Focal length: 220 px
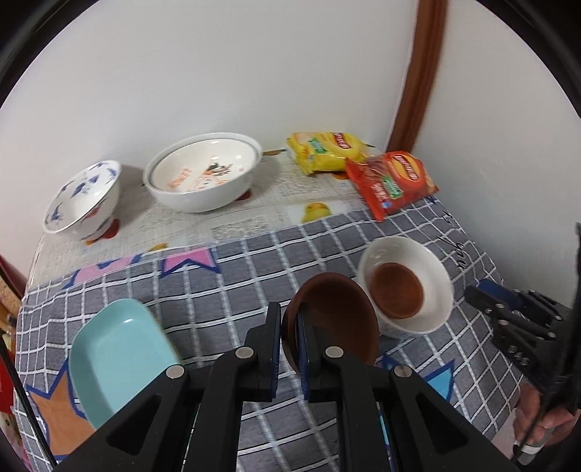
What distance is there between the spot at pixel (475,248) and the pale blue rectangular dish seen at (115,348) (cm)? 57.3 centimetres
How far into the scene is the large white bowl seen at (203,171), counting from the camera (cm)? 38.0 centimetres
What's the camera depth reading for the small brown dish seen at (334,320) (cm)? 14.0 centimetres
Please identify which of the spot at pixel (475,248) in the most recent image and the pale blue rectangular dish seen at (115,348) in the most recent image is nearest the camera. The pale blue rectangular dish seen at (115,348) in the most recent image
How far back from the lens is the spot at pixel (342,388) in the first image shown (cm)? 6.1 centimetres
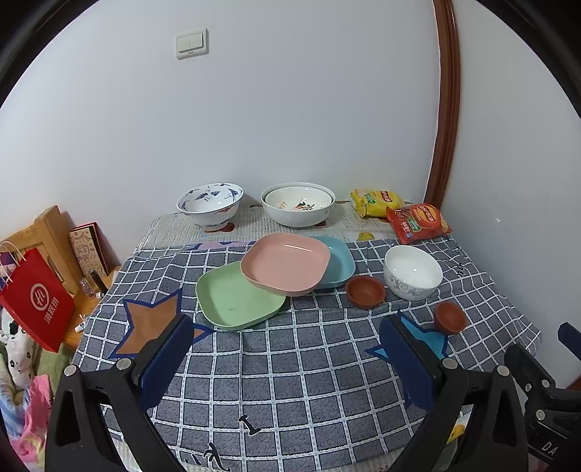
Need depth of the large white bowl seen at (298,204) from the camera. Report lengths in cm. 64.4 centimetres
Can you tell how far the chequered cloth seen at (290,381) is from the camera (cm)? 26.6 centimetres
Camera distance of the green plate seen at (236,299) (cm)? 37.6 centimetres
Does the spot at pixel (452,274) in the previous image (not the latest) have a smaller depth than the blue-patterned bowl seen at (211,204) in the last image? Yes
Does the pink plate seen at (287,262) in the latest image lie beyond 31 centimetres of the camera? Yes
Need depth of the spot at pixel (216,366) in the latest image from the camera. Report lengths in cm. 27.8 centimetres
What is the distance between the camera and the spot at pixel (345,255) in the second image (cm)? 44.9 centimetres
